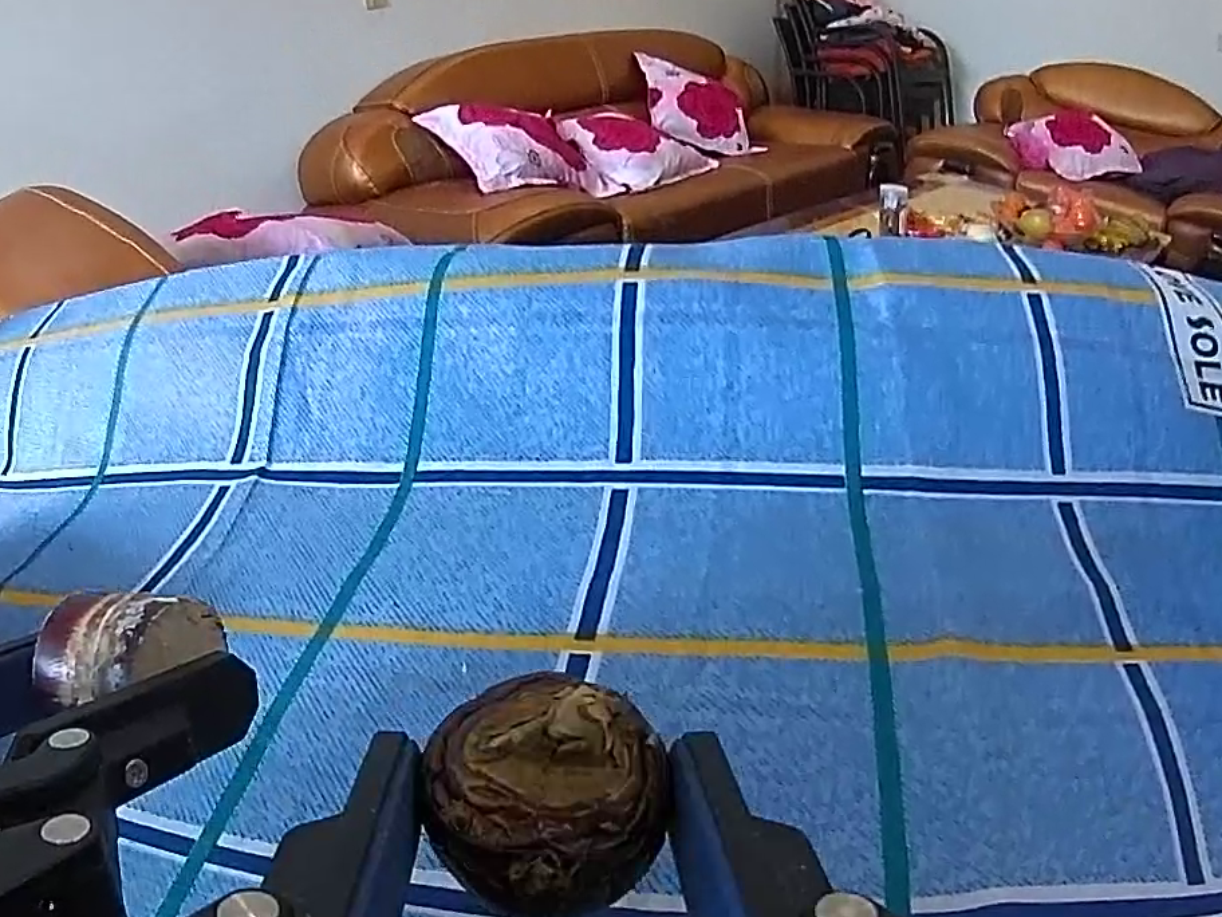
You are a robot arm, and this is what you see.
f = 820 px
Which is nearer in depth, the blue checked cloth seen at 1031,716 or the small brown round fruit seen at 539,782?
the small brown round fruit
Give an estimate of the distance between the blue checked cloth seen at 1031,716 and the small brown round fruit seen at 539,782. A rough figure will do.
about 6 in
